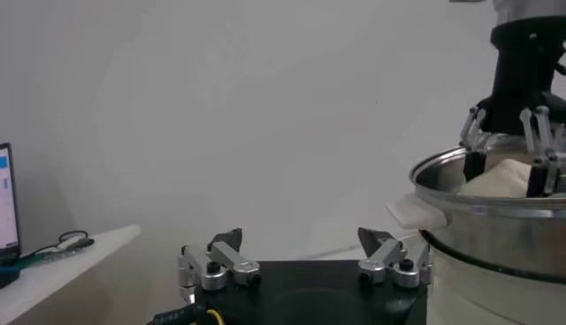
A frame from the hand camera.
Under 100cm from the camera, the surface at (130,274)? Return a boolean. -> True
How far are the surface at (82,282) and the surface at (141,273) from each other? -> 16.4cm.
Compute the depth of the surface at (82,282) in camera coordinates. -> 75.9cm.
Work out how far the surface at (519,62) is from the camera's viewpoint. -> 29.5cm.
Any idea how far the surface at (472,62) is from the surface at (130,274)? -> 96.2cm.
